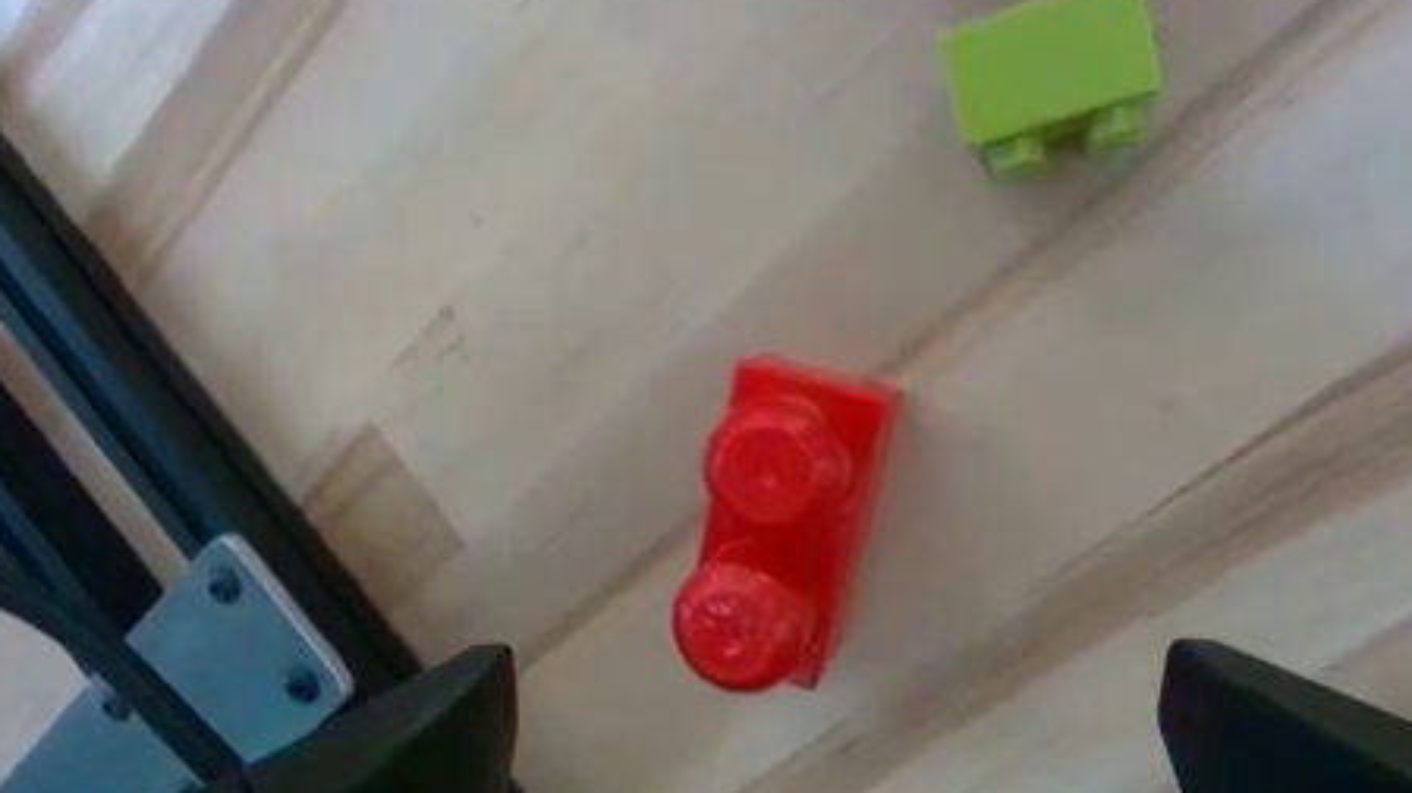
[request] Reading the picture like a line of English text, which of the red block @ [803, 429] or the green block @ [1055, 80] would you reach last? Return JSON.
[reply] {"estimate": "the green block"}
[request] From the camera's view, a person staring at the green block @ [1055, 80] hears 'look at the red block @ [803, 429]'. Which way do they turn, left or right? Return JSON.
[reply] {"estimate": "left"}
